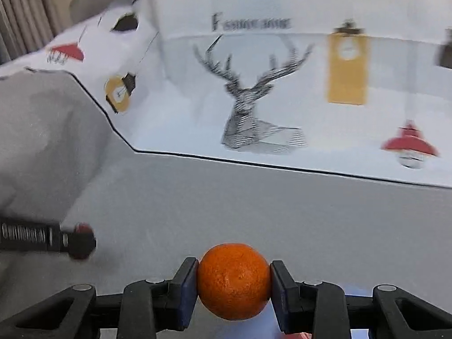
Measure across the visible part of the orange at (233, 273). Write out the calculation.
True span ≈ 3.1 cm
Opposite edges: (233, 243), (233, 320)
Apparent span = 320 − 243 = 77 px
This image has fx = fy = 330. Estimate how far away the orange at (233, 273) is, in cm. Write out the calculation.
Depth = focal length × true span ÷ apparent span = 330 × 3.1 ÷ 77 = 13.3 cm
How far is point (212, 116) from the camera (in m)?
0.521
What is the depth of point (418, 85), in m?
0.419
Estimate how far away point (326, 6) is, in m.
0.435
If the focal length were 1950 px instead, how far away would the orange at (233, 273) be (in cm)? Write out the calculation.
Depth = focal length × true span ÷ apparent span = 1950 × 3.1 ÷ 77 = 78.5 cm
